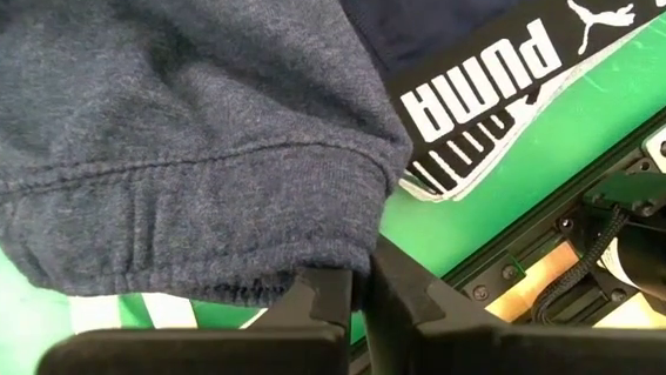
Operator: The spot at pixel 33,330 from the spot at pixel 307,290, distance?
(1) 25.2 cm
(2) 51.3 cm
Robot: 1
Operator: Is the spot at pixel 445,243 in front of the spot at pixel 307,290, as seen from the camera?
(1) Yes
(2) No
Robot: 2
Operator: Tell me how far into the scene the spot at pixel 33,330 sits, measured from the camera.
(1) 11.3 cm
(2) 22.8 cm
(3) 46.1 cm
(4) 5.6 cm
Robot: 2
